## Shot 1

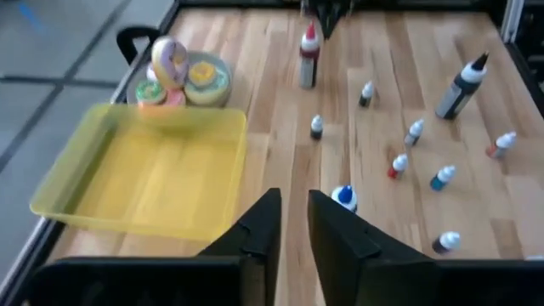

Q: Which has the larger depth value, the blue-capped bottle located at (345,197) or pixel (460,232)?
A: pixel (460,232)
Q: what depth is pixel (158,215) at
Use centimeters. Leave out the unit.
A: 39.3
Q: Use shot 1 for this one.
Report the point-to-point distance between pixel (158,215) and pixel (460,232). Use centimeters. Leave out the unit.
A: 41.2
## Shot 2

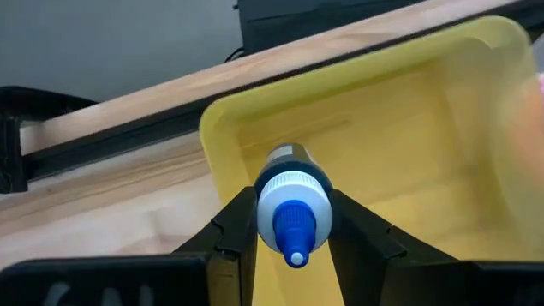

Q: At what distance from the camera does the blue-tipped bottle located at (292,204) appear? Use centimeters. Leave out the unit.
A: 8.8
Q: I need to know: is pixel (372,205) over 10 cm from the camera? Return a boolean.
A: True
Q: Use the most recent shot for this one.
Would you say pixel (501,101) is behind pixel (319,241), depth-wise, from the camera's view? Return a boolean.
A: True
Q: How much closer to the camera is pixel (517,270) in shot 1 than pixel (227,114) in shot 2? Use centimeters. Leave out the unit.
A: 14.3
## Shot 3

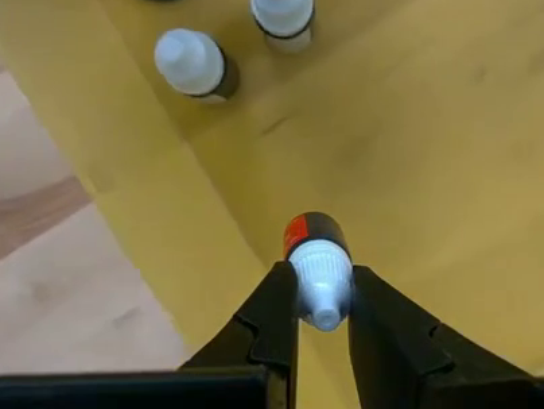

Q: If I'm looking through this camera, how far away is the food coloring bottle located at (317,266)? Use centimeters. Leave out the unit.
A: 10.0
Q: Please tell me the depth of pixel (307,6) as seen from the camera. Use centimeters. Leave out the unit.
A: 11.9
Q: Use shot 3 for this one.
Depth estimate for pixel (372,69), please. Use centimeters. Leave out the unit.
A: 15.1
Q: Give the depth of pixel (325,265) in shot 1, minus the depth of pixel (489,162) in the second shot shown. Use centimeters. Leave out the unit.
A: -10.9
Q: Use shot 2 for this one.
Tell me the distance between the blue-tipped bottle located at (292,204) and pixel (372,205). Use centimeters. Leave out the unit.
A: 15.1
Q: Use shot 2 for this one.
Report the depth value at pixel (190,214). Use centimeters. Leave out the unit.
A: 22.6
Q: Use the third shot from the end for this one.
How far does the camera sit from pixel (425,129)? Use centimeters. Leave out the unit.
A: 45.2
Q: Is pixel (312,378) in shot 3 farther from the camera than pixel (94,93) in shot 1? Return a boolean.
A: False
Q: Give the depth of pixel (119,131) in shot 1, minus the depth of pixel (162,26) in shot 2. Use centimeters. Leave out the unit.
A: -57.5
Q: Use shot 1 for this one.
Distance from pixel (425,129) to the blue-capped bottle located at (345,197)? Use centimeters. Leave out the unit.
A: 25.6
